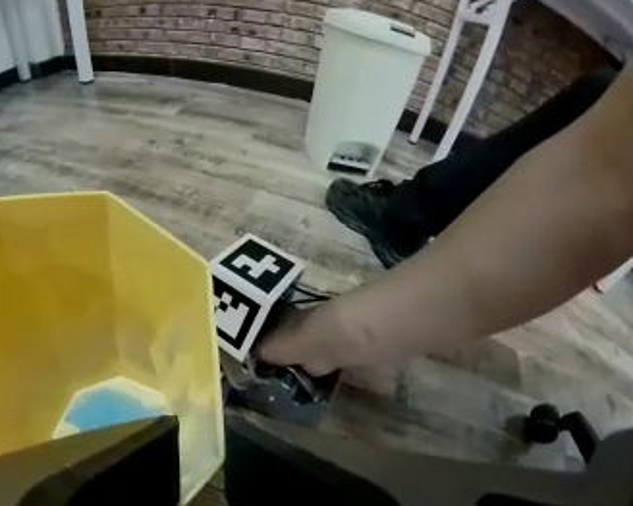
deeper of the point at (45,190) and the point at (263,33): point at (263,33)
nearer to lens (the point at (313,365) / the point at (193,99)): point at (313,365)
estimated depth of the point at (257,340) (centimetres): 25.4
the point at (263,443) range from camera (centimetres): 7.6
